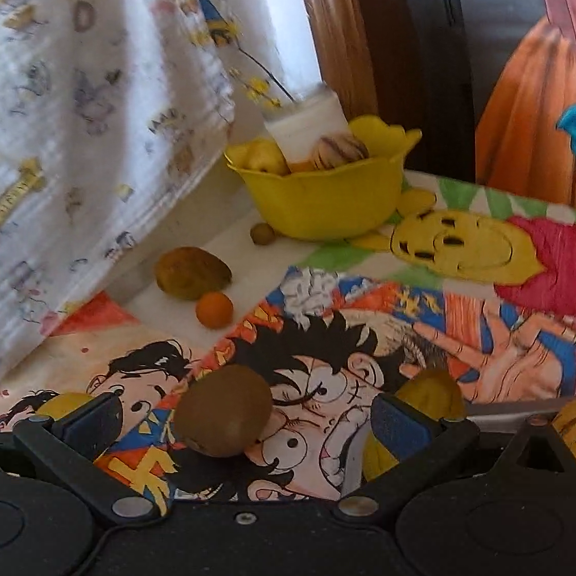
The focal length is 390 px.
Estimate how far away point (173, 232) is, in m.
0.436
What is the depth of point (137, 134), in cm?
34.0
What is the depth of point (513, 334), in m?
0.230
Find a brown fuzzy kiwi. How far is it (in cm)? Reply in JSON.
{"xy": [223, 410], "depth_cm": 21.7}
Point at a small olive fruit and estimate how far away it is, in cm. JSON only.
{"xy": [261, 233], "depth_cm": 43.4}
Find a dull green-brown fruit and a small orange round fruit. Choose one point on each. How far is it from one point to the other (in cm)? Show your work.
Dull green-brown fruit: pixel (193, 274), depth: about 36.0 cm
Small orange round fruit: pixel (213, 310), depth: about 33.4 cm
Difference in the image plane: about 3.9 cm
Depth difference = 36.0 - 33.4 = 2.6 cm
Straight-line distance = sqrt(difference in the image plane^2 + depth difference^2) = sqrt(3.9^2 + 2.6^2) = 4.7 cm
